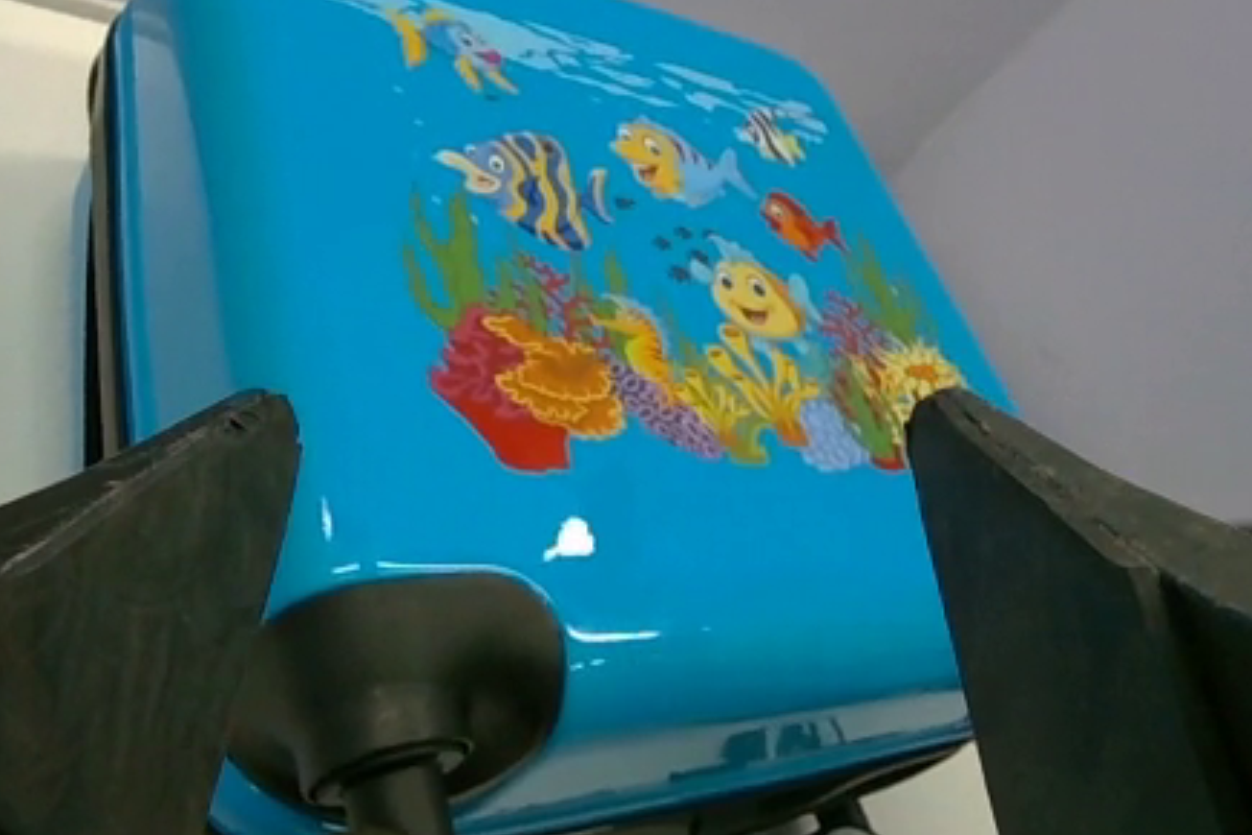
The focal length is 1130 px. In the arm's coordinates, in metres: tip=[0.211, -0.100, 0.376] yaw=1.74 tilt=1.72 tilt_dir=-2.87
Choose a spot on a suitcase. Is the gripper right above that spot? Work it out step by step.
Suitcase: pixel (295, 148)
Going straight down, the gripper lands at: (230, 821)
Error right in the picture ≈ -0.040 m, after correcting for the viewing angle (in raw pixels, the point is right of the landing spot)
Error up in the picture ≈ 0.206 m
Picture right, in the arm's axes = (cos(yaw), sin(yaw)) = (cos(1.74), sin(1.74)) = (-0.168, 0.986)
Picture up, in the arm's axes = (-sin(yaw), cos(yaw)) = (-0.986, -0.168)
Move = error right × picture right + error up × picture up = -0.040 × (-0.168, 0.986) + 0.206 × (-0.986, -0.168) = (-0.196, -0.074) m
Goal = tip + move = (0.211, -0.100) + (-0.196, -0.074) = (0.015, -0.174) m
Distance to move = √((-0.196)² + (-0.074)²) = 0.210 m
Lined up (within 0.02 m)? 0.210 ≥ 0.02, so no
